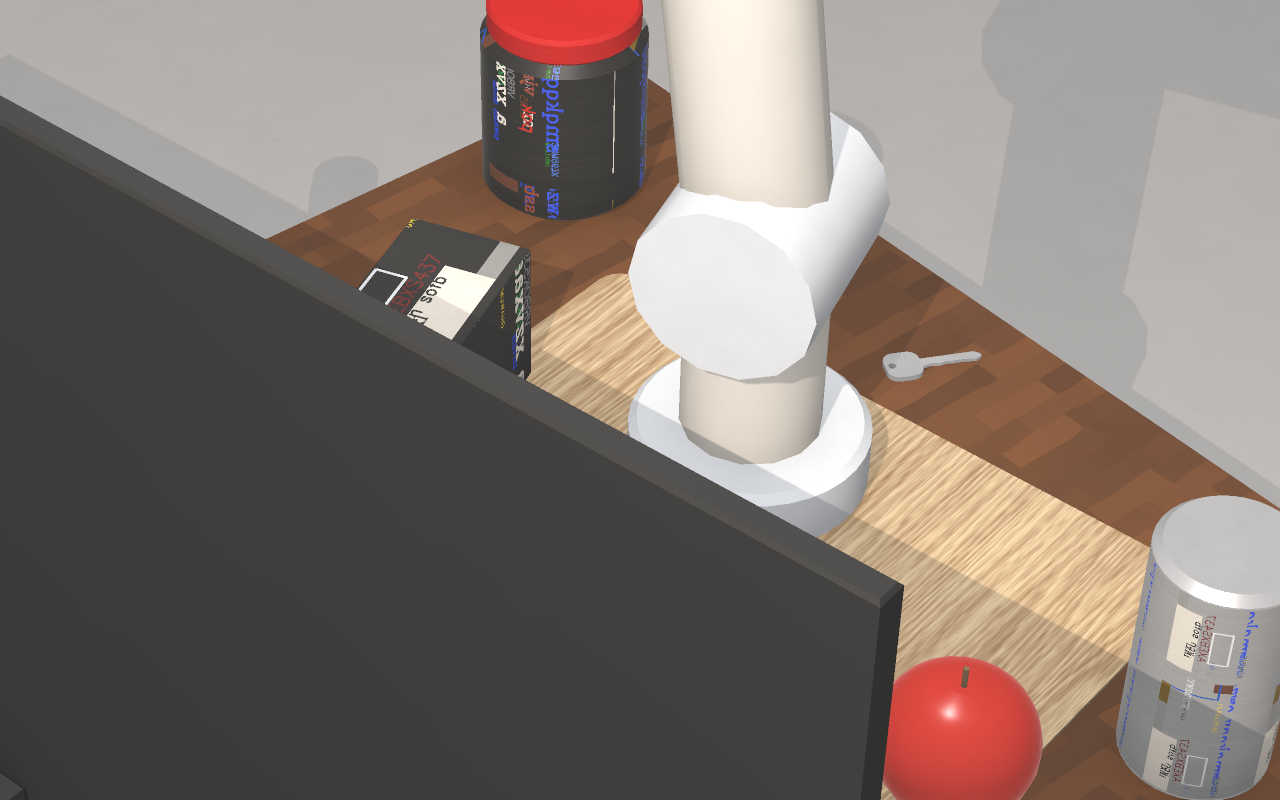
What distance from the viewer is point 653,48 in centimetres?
289.1

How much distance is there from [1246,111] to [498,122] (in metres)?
1.512

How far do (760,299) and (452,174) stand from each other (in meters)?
0.357

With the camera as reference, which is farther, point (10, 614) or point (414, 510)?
point (10, 614)

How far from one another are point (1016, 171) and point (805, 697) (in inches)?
87.19

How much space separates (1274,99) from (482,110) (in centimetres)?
153.0

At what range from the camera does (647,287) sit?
1.248 metres

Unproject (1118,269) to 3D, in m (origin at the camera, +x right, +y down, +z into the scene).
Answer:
(0.440, -0.120, 2.630)

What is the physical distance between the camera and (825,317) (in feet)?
4.084

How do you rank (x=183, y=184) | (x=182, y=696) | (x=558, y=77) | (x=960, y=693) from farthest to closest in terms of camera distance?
(x=183, y=184) → (x=558, y=77) → (x=960, y=693) → (x=182, y=696)

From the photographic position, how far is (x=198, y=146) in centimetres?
274.8

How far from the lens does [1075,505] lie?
53.09 inches

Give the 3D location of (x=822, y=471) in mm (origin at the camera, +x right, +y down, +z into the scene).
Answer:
(84, 33, 1308)

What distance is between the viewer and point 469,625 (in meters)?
0.636

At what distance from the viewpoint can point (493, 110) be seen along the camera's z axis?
147.9 cm

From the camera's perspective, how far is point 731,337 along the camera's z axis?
1.246 meters

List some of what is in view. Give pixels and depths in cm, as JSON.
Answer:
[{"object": "jar", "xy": [564, 104], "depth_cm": 145.4}, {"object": "can", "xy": [1206, 651], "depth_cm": 114.9}]

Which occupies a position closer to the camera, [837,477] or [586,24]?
[837,477]
